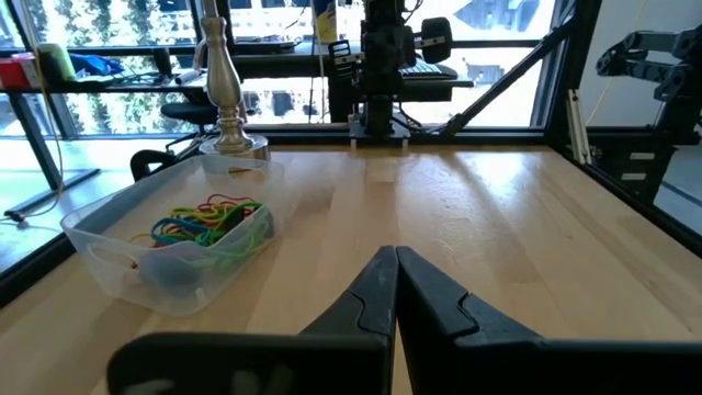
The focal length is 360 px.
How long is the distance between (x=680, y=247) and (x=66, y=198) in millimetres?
3442

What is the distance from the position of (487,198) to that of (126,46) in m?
3.114

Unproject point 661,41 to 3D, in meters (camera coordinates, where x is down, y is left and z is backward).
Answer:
(-0.292, -0.561, -0.641)

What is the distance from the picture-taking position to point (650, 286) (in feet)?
1.128

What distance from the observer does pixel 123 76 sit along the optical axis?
2271 millimetres

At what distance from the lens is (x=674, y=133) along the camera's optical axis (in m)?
0.695

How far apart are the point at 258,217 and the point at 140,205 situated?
0.768 feet

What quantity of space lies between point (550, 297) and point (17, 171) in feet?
13.618

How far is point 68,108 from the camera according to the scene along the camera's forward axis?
315.7cm

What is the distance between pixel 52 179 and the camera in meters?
2.603

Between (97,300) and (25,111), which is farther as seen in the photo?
(25,111)

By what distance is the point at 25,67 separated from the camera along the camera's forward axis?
2.121 meters

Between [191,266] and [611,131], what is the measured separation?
810 millimetres

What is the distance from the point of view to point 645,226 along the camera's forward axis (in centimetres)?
44.3

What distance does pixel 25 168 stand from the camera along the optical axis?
3065 millimetres

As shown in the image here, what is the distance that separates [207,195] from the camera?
537 millimetres

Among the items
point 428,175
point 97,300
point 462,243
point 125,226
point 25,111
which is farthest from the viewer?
point 25,111

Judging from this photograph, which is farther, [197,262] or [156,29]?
[156,29]

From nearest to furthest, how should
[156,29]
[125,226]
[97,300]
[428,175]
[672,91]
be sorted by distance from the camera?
[97,300] → [125,226] → [428,175] → [672,91] → [156,29]

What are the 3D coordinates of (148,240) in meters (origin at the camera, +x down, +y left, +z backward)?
(0.048, 0.250, -0.429)

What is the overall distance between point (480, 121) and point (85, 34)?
3.265 meters

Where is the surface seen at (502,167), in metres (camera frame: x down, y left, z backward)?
(-0.060, -0.261, -0.620)
